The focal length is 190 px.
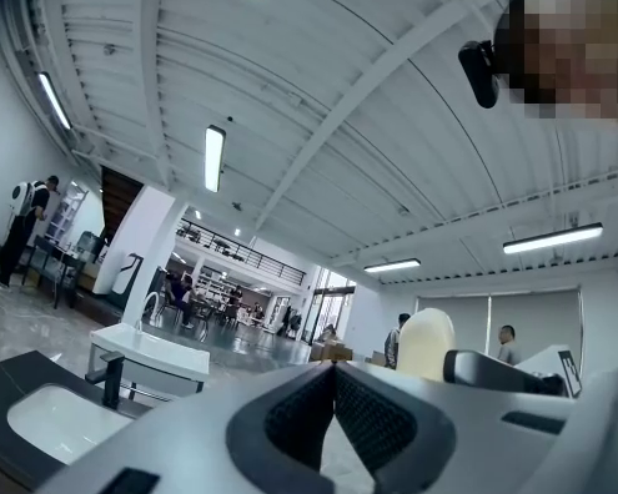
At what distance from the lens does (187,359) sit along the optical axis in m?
0.929

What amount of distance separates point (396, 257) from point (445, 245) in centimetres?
99.7

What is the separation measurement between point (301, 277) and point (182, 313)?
2934mm

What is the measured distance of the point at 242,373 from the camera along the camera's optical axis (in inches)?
108.10

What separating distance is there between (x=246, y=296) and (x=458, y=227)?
474.7cm

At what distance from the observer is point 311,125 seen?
5.352ft

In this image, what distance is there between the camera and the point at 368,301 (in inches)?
185.89

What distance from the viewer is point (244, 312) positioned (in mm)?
4455

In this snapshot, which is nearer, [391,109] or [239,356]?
[391,109]

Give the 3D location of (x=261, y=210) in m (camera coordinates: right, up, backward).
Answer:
(-0.795, 0.624, -3.154)

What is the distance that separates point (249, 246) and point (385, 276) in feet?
11.426

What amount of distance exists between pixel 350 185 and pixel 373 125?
79.9 cm

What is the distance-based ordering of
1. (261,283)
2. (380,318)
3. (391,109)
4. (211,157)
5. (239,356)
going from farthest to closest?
(261,283)
(380,318)
(239,356)
(211,157)
(391,109)

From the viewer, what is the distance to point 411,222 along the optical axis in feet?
7.712

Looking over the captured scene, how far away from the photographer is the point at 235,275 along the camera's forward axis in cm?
475.2

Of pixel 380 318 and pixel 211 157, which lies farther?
pixel 380 318

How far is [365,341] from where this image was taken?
432.9 centimetres

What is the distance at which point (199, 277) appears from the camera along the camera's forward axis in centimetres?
463.4

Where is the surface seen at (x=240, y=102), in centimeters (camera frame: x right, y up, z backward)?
(-66.7, 138.1, -156.9)

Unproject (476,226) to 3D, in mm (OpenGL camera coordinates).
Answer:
(1969, 304, -1767)

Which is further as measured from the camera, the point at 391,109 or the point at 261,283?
the point at 261,283

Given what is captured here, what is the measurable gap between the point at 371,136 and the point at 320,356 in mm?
4819

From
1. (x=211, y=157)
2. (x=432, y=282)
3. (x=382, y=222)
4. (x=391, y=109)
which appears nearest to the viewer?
(x=391, y=109)
